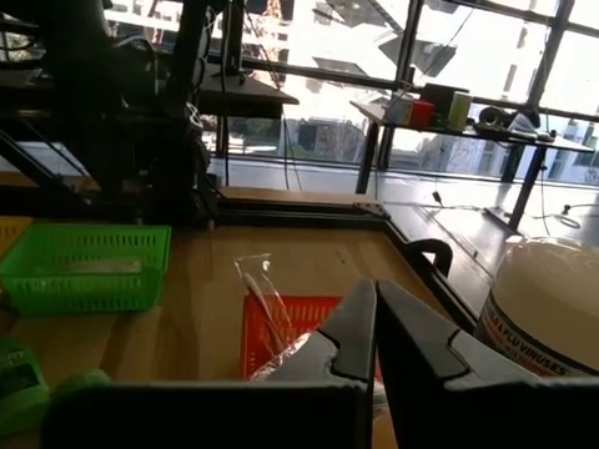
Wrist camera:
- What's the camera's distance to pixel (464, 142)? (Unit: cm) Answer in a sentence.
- Measured from the camera, pixel (464, 142) is 376 cm away.
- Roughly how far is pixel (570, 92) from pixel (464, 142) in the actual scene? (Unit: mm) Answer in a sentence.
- Measured in 3D, the distance from pixel (570, 92) to pixel (464, 142) is 1333 mm.
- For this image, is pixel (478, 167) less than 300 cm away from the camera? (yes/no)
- No
